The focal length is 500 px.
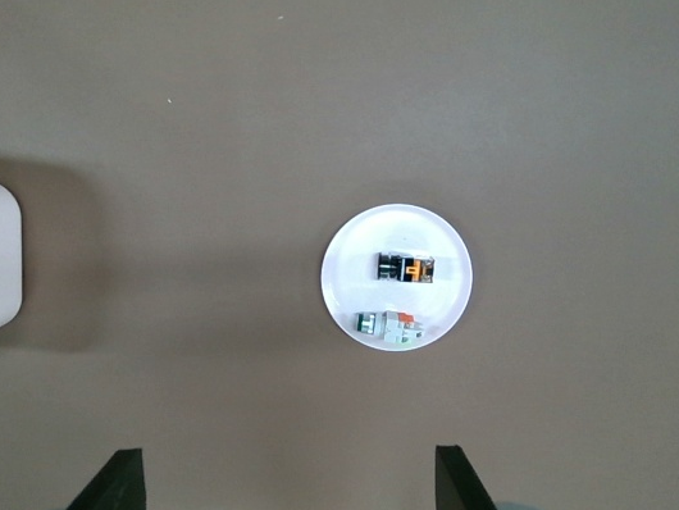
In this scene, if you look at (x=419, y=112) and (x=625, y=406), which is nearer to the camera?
(x=419, y=112)

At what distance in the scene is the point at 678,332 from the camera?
2.043 feet

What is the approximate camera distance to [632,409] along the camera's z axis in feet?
2.099

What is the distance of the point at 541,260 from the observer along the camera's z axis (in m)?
0.619

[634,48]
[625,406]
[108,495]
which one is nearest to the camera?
[108,495]

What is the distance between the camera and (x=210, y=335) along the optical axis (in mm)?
654

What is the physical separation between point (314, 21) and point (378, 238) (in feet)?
0.881

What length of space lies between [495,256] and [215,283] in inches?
14.06

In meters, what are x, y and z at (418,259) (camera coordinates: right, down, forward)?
(0.095, 0.006, 0.605)

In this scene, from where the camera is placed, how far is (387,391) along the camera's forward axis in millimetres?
653

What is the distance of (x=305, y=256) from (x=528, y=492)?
0.439 metres

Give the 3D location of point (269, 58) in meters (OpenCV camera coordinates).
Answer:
(-0.084, -0.235, 0.600)

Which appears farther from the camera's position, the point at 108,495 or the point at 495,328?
the point at 495,328

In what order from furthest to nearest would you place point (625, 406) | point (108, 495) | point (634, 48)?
point (625, 406), point (634, 48), point (108, 495)

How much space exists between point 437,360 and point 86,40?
0.597m

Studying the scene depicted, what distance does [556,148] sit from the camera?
1.965ft

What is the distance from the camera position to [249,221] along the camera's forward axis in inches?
24.80

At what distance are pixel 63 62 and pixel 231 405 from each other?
49.2 centimetres

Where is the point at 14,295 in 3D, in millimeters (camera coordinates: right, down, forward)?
(-425, 53, 627)

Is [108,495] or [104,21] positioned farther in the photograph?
[104,21]

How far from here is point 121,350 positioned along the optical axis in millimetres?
664

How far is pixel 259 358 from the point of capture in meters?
0.656

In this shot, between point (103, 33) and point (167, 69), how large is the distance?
0.297 feet
